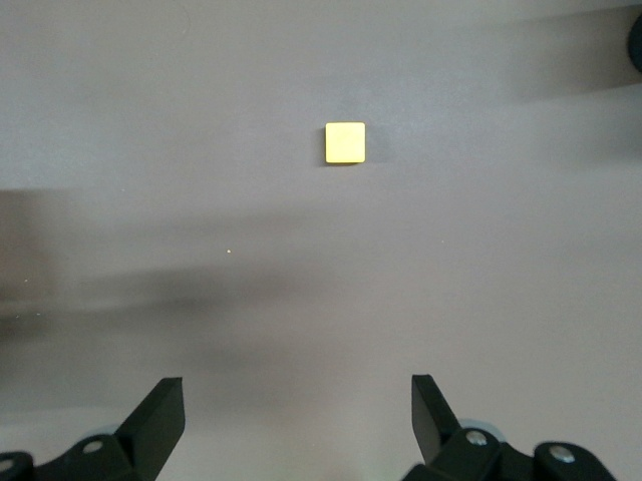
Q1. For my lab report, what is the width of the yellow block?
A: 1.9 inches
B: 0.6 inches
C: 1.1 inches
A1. A

